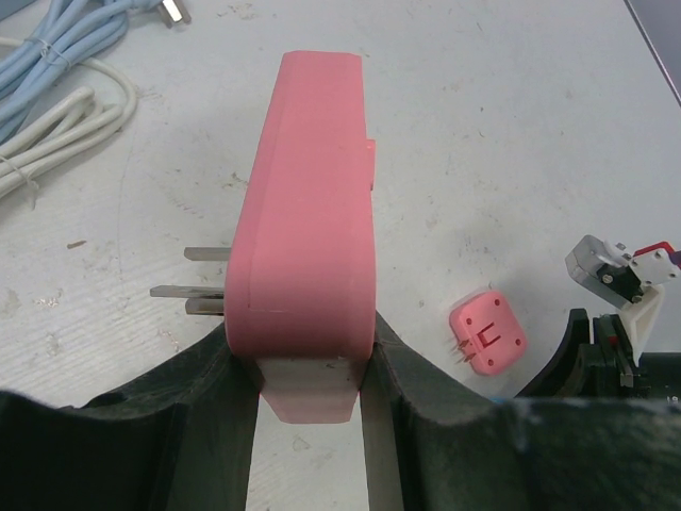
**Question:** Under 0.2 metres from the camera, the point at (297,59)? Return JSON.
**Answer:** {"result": true}

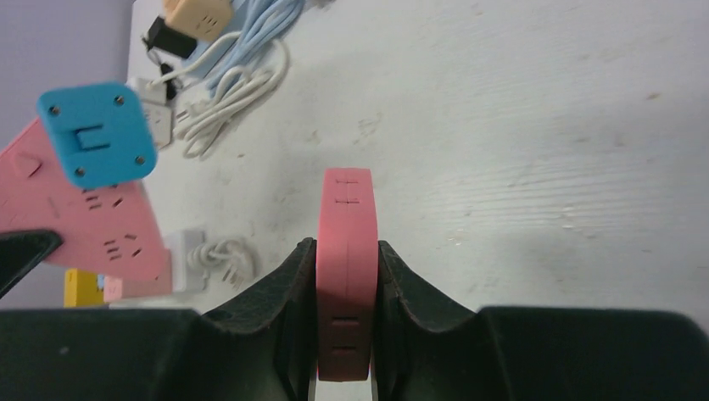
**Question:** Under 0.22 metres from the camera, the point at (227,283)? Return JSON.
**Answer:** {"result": false}

